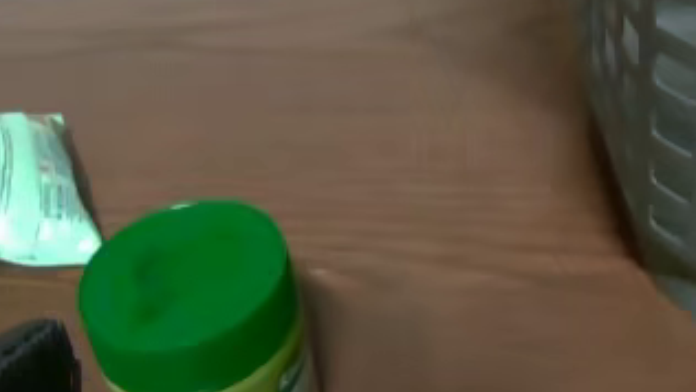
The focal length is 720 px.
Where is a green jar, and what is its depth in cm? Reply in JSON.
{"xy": [186, 294], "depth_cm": 22.1}
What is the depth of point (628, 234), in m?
0.353
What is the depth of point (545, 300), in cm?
32.1
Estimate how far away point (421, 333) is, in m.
0.309
